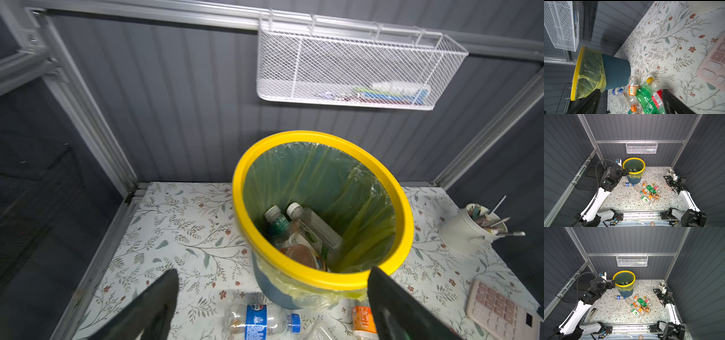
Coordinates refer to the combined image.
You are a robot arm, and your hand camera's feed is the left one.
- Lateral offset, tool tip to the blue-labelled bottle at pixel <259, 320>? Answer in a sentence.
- The lateral shift required before the jaws line up with the blue-labelled bottle at pixel <259, 320> is 2.2cm left.
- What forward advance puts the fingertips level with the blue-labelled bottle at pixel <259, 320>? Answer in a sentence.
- Looking down the gripper's axis, the fingertips are behind the blue-labelled bottle at pixel <259, 320> by 15.0cm.
